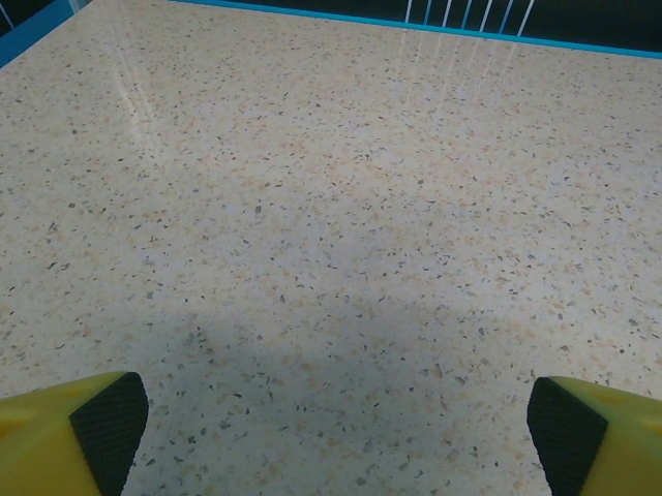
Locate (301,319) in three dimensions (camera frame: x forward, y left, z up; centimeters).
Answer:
(18.0, 1.3, -3.2)

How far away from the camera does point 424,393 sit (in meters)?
0.161

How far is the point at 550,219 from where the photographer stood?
0.736ft

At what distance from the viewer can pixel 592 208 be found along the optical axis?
23.2 centimetres

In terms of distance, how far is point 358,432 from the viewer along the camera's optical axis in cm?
15.1

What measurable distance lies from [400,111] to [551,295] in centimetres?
16.1

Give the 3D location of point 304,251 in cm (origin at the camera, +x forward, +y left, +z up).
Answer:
(20.3, 1.3, -0.2)

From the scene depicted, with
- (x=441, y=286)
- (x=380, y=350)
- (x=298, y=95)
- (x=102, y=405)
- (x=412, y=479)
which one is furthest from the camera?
(x=298, y=95)

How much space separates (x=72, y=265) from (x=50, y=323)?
0.032 meters

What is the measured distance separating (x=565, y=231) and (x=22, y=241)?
11.20 inches

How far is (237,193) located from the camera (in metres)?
0.226

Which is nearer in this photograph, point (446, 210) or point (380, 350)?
point (380, 350)

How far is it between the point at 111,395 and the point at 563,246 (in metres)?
0.215

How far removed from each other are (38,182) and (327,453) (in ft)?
0.703

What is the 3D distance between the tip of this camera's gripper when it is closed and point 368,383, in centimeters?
7.4

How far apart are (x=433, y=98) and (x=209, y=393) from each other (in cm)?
25.1

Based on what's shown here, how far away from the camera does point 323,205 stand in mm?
224

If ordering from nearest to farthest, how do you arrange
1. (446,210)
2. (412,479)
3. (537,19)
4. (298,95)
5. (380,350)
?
(412,479)
(380,350)
(446,210)
(298,95)
(537,19)

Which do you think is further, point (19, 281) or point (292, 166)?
point (292, 166)

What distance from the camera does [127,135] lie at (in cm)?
25.5

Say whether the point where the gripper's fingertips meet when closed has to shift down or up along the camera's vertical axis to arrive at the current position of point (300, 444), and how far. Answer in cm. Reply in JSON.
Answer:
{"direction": "down", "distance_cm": 3.8}

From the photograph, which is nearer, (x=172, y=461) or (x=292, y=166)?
(x=172, y=461)

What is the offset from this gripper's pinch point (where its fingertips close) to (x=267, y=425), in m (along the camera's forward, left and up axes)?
(0.058, 0.025, -0.033)

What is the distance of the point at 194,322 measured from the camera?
0.176 m

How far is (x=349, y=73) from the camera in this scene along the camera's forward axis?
0.314 m

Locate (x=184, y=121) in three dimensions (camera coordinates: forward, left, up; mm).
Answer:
(267, 97, 84)

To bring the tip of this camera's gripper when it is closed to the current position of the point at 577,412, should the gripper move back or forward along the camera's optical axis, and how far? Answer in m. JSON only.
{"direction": "back", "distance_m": 0.018}
